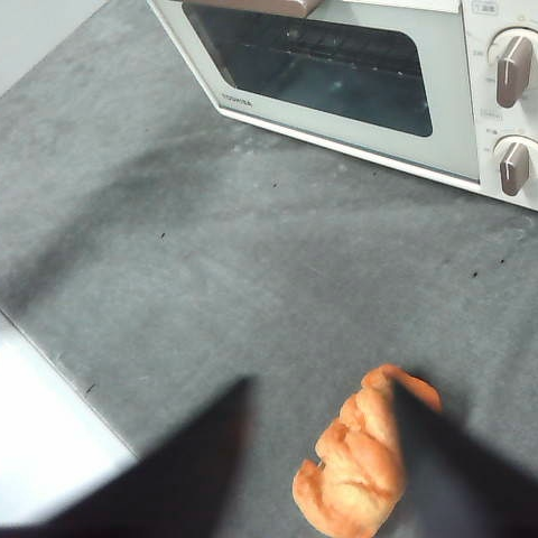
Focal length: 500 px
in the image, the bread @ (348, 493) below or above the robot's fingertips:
Below.
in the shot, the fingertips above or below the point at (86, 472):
Above.
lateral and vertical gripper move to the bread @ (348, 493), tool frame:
Right: 17 millimetres / down: 152 millimetres.
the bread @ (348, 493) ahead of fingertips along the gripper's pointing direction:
118 millimetres.
